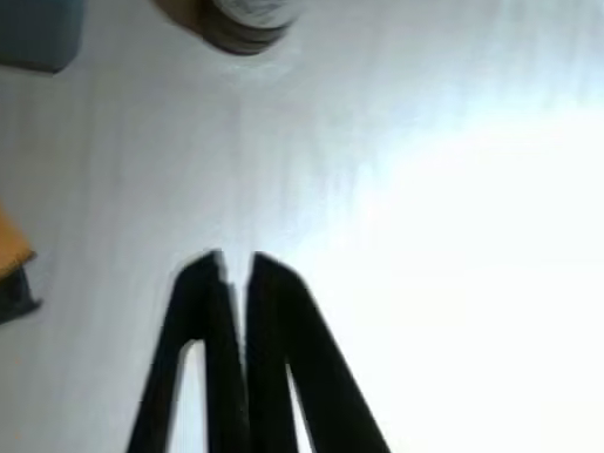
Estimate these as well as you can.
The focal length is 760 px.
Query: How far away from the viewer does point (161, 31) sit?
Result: Close to 19.5 in.
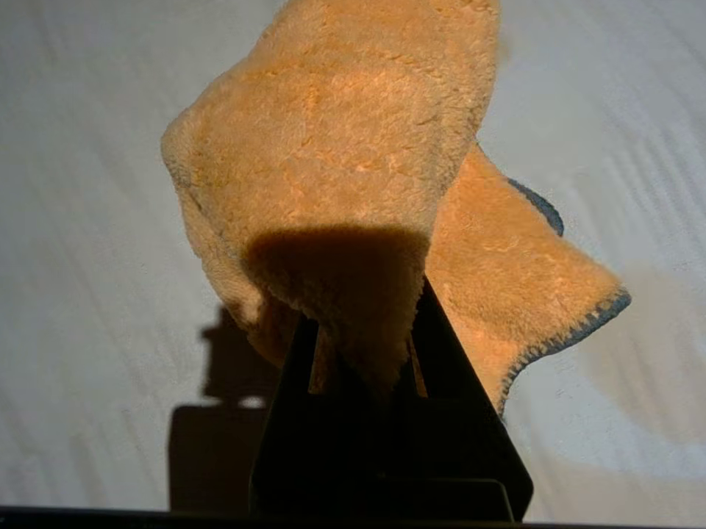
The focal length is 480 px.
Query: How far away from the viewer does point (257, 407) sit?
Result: Close to 6.8 in.
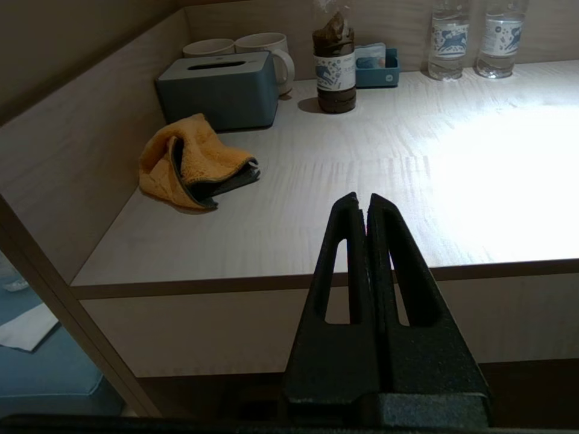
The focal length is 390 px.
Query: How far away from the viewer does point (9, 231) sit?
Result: Close to 14.0 in.
